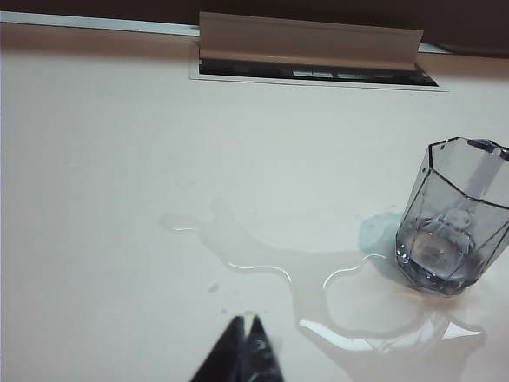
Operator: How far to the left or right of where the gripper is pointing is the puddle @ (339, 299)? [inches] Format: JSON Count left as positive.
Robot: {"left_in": -2}
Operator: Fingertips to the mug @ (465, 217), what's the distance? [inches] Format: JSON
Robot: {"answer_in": 8}
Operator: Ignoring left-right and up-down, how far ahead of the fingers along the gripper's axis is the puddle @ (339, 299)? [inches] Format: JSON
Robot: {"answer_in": 6}
